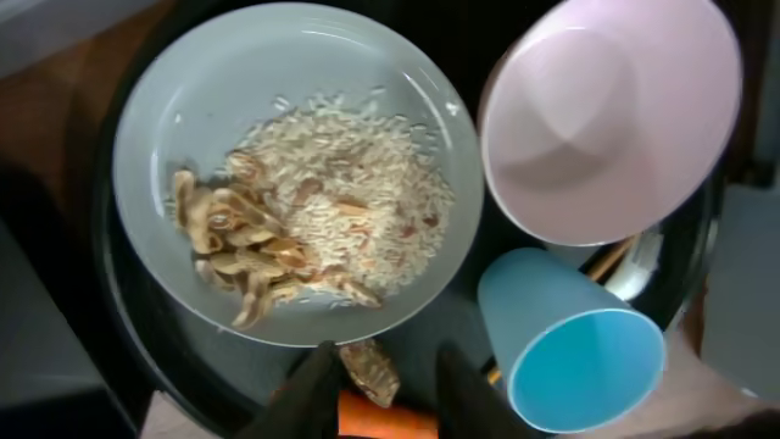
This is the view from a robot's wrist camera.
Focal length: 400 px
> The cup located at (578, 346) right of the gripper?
yes
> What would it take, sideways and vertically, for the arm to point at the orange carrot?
left by 0.6 in / down by 6.8 in
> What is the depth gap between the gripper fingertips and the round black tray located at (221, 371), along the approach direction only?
roughly 4.9 in
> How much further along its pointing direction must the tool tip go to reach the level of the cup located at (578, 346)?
roughly 4.1 in
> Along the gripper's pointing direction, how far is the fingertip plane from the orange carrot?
roughly 4.4 in
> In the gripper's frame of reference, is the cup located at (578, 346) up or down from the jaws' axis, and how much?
down by 3.8 in
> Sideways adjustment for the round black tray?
left by 4.5 in
